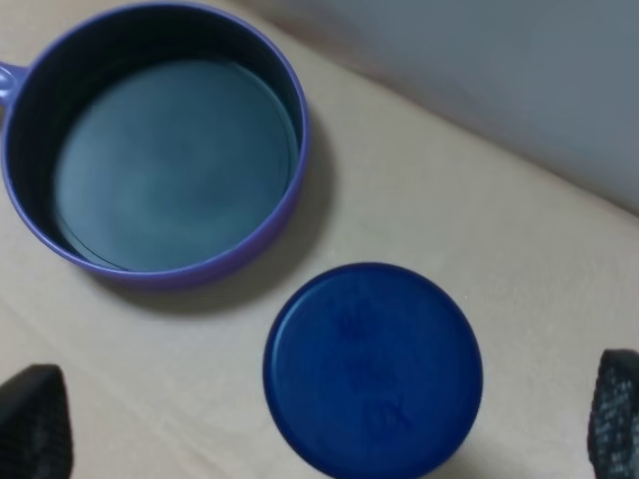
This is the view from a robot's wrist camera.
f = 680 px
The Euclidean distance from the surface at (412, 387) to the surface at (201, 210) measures 215 mm.
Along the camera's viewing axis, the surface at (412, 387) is 144 mm out.
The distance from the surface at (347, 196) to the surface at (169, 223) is 89 mm.
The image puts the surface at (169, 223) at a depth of 338 mm.
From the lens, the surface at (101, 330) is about 321 mm away.
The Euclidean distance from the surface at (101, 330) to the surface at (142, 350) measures 22 mm.
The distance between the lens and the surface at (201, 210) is 340 mm.
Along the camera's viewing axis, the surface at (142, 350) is 318 mm out.
